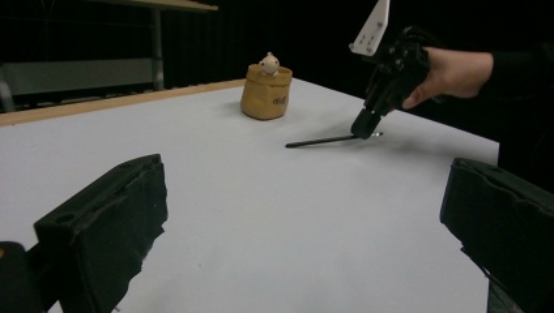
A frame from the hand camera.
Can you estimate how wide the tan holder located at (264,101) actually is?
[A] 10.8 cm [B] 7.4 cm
B
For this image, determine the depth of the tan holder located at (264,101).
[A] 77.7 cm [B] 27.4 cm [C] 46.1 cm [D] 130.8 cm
C
